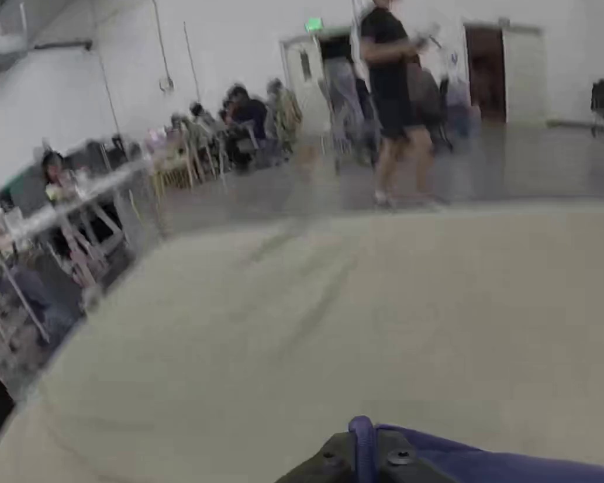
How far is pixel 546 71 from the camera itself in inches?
196.14

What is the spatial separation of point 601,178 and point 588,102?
4428mm

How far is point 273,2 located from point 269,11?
0.660ft

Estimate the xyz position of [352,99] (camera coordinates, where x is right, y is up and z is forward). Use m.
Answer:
(0.479, 1.487, 3.273)

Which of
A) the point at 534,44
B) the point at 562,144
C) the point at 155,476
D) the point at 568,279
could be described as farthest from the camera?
the point at 534,44

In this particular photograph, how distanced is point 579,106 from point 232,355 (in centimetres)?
798.2

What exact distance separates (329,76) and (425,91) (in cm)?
116.1

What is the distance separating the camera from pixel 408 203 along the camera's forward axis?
2.562 meters

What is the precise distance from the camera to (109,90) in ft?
23.103

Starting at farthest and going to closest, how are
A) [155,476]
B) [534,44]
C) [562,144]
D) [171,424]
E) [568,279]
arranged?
[534,44], [562,144], [568,279], [171,424], [155,476]

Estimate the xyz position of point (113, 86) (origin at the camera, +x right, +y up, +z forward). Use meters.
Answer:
(-4.699, 3.874, 6.974)

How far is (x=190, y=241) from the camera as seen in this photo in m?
1.194

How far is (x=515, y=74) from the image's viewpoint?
5.236 meters

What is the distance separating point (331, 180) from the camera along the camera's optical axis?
3517 mm

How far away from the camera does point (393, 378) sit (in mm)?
463

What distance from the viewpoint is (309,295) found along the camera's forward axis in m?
0.717

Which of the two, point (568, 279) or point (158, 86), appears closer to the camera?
point (568, 279)

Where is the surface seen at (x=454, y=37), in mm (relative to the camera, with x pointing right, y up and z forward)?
(2689, 4077, 5267)

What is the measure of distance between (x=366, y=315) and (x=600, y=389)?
43.6 centimetres

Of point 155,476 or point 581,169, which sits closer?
point 155,476

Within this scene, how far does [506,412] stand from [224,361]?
1.581 ft

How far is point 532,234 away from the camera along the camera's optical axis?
752 millimetres

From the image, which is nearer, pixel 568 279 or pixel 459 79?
pixel 568 279
